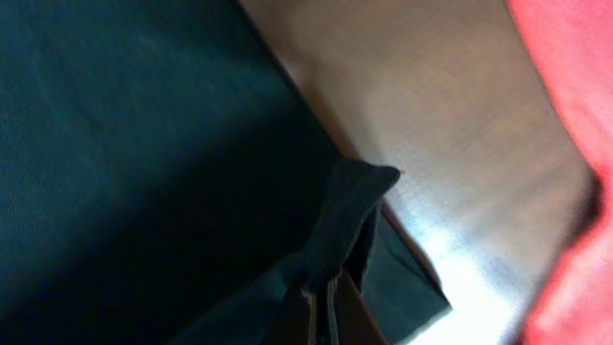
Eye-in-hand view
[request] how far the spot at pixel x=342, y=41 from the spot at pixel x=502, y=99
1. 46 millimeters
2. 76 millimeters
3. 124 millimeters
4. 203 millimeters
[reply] 2. 76 millimeters
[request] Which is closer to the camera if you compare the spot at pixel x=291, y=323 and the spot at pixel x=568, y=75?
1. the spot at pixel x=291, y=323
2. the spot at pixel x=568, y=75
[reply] 1. the spot at pixel x=291, y=323
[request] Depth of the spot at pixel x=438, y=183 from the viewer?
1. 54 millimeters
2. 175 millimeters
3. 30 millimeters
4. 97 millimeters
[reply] 2. 175 millimeters
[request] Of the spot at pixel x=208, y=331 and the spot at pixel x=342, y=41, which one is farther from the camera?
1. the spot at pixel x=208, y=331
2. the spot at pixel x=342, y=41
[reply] 1. the spot at pixel x=208, y=331
